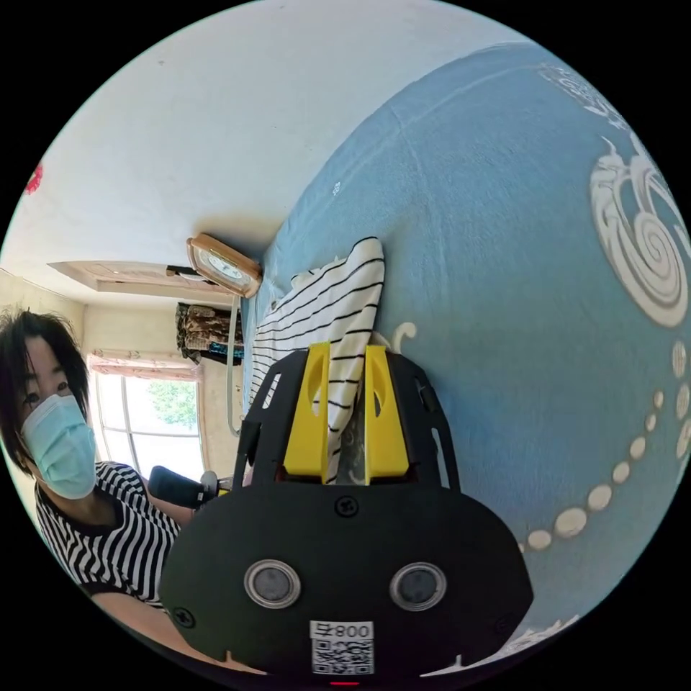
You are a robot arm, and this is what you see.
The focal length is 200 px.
**Question:** Please compute the straight-line distance between the surface at column 327, row 286 and the surface at column 309, row 299. Answer in a sentence.
**Answer:** They're about 7.0 cm apart.

**Question:** What's the straight distance from the surface at column 256, row 316 over to the surface at column 371, row 314? Answer in a sentence.
**Answer:** It comes to 88.2 cm.

**Question:** Measure how far the surface at column 469, row 263 and the surface at column 189, row 443 are from each other. Tell me briefly.
**Answer:** About 475.2 cm, straight-line.

**Question:** Tell me the depth offset from the surface at column 327, row 286 to the surface at column 189, row 443. Tell me briefly.
**Answer:** About 276.0 cm further away.

**Question:** Is the surface at column 309, row 299 less than 20 cm from the camera? (Y/N)
**Answer:** N

**Question:** Please report the distance between the lens and the surface at column 256, row 316. Tell me briefly.
**Answer:** 93.9 cm, roughly.

**Question:** Say the depth of the surface at column 469, row 263. Answer in a sentence.
**Answer:** The depth is 13.1 cm.

